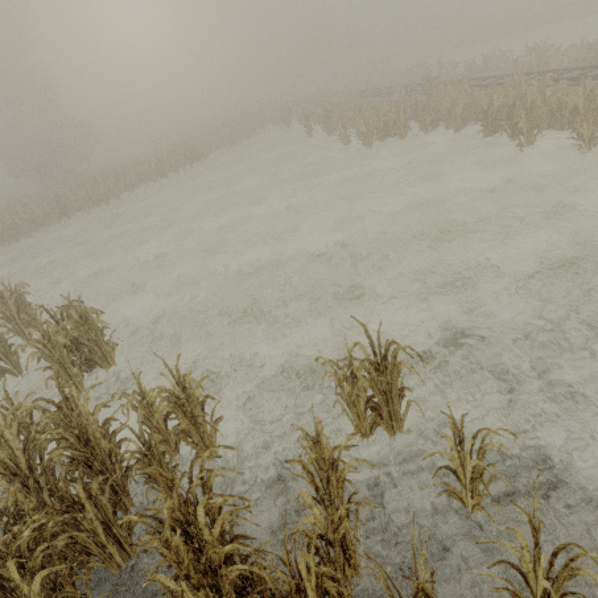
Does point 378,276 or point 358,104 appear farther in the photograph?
point 358,104

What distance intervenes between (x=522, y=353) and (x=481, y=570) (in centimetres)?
341

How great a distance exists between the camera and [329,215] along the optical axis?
14.4 metres

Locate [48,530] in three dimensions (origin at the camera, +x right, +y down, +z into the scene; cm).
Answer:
(-236, 217, 383)

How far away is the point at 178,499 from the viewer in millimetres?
3297

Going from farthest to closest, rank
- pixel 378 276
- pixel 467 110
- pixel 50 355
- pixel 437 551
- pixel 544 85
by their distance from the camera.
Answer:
pixel 467 110, pixel 544 85, pixel 378 276, pixel 50 355, pixel 437 551

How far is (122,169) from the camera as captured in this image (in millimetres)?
31431

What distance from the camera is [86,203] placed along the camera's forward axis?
2777cm

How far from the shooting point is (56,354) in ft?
26.3

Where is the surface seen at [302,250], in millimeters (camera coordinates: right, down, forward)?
(100, -1412, 12423)

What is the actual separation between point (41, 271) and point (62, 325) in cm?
1207

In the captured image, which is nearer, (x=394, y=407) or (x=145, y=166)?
(x=394, y=407)

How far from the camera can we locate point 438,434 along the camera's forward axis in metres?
5.41

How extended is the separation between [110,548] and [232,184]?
67.1ft

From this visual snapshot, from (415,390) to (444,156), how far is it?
1319 centimetres

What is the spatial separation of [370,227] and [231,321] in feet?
17.3

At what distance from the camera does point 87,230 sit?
22.9 meters

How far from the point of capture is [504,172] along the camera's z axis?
13.5 metres

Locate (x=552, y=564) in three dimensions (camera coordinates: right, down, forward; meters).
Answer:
(1.77, 1.86, 2.93)

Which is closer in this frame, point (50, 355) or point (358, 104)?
point (50, 355)

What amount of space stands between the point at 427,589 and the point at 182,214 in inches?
770

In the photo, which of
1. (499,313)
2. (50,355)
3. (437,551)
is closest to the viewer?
(437,551)

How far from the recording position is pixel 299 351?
26.1ft
